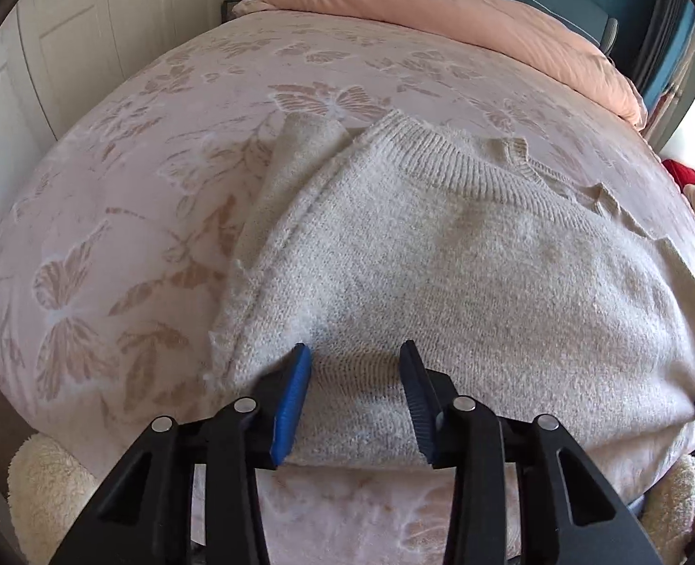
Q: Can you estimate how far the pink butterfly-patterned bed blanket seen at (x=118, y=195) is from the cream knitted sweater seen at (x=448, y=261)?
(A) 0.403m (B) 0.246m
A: B
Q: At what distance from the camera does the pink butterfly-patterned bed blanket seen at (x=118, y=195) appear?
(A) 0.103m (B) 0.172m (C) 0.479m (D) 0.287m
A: B
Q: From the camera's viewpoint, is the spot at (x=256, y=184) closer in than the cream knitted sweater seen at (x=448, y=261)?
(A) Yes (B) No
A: B
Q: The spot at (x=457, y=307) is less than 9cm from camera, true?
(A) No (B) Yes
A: A
